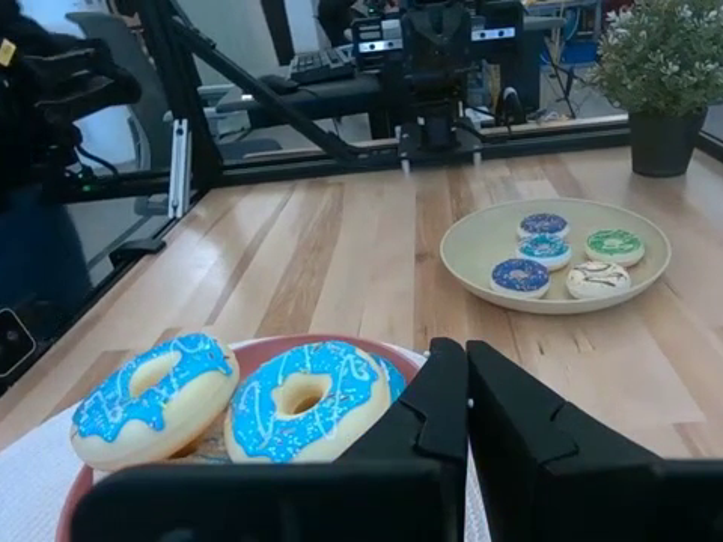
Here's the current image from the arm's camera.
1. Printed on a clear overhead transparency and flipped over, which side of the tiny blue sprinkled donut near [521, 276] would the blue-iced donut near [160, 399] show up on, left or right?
right
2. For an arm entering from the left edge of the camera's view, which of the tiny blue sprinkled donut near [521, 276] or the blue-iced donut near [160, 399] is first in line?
the blue-iced donut
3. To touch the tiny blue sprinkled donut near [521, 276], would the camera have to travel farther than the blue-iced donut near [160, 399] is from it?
yes
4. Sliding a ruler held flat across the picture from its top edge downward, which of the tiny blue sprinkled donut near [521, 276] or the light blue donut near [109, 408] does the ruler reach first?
the tiny blue sprinkled donut
